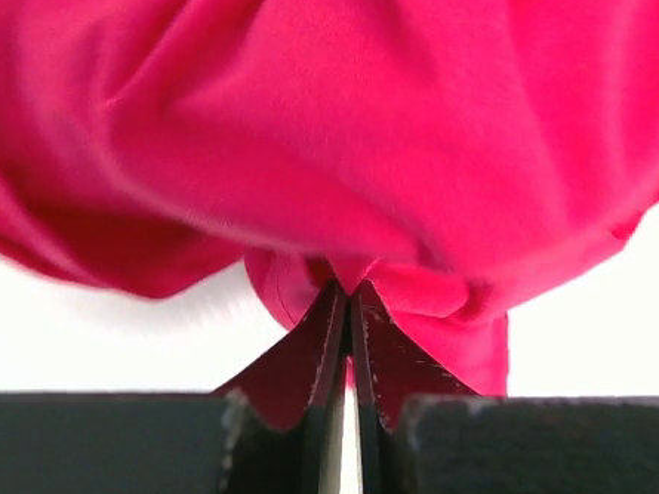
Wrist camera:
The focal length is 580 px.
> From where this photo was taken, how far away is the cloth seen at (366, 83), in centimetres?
approximately 10.4 centimetres
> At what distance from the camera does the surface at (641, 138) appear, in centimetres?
approximately 11.7 centimetres
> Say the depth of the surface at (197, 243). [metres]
approximately 0.168 metres
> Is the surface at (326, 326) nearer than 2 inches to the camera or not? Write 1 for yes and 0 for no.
0
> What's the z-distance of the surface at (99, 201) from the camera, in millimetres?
approximately 157 millimetres
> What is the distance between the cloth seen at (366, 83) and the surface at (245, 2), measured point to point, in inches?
approximately 1.3 inches
